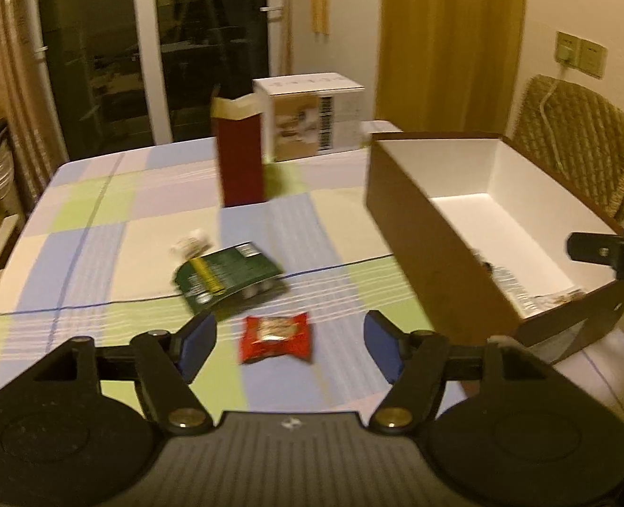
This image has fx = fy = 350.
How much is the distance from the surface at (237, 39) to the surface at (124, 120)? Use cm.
~73.5 cm.
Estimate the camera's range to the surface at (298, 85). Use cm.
~59.6 cm.
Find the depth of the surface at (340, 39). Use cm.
~89.4 cm.
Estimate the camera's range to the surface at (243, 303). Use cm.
~38.4 cm.
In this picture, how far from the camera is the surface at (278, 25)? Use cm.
~136.8 cm.
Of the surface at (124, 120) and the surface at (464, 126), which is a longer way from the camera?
The surface at (124, 120).
